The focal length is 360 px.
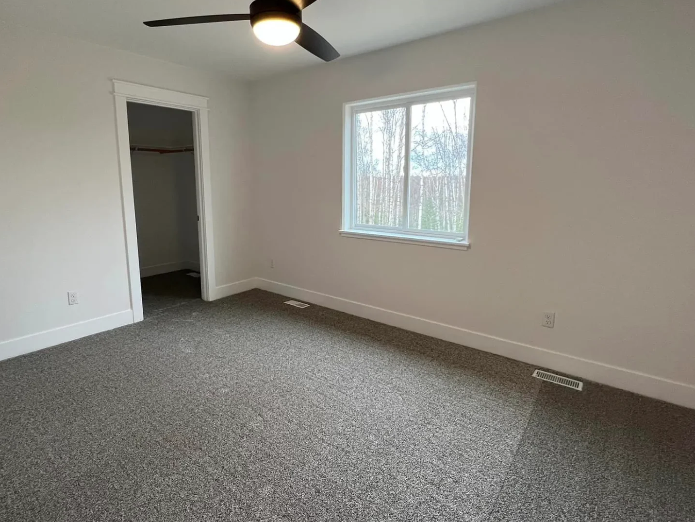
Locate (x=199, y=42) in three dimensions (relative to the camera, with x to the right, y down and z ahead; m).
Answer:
(-1.24, -1.83, 2.83)

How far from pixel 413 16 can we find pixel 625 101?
1.45 metres

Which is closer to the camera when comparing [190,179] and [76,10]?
[76,10]

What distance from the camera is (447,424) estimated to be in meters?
2.16

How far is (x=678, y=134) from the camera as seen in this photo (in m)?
2.16

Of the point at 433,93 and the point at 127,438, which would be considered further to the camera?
the point at 433,93

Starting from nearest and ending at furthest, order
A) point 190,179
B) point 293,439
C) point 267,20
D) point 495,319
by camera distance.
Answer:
1. point 267,20
2. point 293,439
3. point 495,319
4. point 190,179

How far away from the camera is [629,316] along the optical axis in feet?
8.12

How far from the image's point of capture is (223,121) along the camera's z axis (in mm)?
3935

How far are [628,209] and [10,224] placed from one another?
4.35 meters

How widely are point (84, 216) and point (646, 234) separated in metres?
4.19

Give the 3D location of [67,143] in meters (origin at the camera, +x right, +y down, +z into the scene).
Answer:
(-2.34, -0.98, 2.80)

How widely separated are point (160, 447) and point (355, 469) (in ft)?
3.33

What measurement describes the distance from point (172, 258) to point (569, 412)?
5.27 meters

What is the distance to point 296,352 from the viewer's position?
2956mm

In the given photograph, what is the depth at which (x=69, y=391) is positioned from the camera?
232 centimetres

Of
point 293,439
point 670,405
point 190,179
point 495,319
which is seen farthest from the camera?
point 190,179

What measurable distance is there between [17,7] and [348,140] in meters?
2.65

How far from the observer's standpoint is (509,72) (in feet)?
8.51

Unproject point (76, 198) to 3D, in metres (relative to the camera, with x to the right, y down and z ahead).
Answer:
(-2.34, -0.54, 2.92)

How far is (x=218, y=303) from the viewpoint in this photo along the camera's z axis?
160 inches

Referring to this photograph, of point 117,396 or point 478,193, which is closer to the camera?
point 117,396

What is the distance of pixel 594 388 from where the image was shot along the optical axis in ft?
8.38
